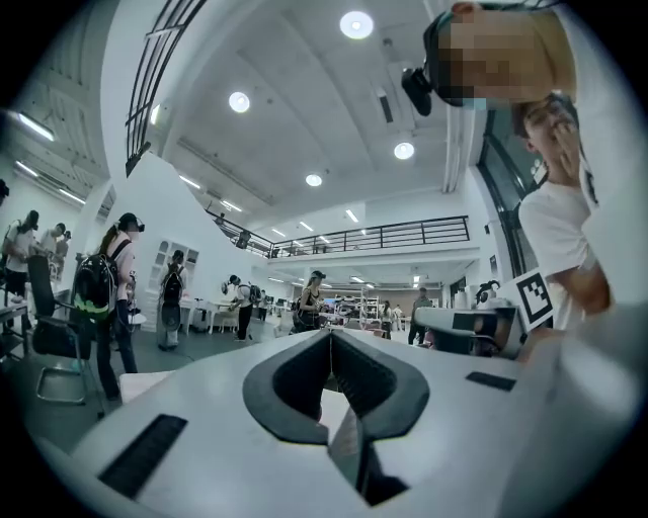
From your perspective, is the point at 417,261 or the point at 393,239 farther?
the point at 393,239

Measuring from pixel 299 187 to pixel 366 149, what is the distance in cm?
326.2

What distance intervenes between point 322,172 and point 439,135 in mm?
4164

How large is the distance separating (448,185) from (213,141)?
806.9cm

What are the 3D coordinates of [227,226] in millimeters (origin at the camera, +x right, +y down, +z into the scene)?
(-3949, -1236, 5330)

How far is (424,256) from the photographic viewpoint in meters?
3.76

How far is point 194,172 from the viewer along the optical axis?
16.641ft

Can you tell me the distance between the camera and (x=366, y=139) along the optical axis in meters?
3.95

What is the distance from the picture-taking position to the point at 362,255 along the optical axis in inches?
181.20

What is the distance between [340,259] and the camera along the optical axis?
5028mm

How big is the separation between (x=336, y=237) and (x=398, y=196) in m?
2.67

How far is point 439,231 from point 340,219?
4.78 meters

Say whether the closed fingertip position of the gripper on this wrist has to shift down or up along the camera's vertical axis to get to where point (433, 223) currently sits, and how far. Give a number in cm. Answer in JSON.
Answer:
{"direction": "up", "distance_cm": 108.1}

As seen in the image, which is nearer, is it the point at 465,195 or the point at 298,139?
the point at 465,195

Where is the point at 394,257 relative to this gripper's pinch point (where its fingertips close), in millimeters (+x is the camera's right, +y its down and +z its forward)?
(1881, -53, 4036)

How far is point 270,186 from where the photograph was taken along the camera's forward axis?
632.6 centimetres

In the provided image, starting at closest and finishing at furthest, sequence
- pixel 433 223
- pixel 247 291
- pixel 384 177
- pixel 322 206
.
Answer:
pixel 247 291 < pixel 433 223 < pixel 384 177 < pixel 322 206

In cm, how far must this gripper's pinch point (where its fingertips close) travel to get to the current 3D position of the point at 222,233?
462.1

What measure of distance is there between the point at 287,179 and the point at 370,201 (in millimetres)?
3524

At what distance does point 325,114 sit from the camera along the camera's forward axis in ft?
10.98

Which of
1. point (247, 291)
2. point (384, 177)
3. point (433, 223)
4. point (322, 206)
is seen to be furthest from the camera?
point (322, 206)

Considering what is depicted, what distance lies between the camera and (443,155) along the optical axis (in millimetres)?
3678

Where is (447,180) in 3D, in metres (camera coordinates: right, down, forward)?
(3.499, -2.265, 3.546)

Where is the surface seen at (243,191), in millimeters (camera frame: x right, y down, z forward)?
(-4067, -3183, 6516)

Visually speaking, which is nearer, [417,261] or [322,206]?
[417,261]

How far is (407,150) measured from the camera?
3.25m

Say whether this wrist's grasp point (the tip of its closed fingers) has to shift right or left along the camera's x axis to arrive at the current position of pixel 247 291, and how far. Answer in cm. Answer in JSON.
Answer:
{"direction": "left", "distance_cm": 189.8}
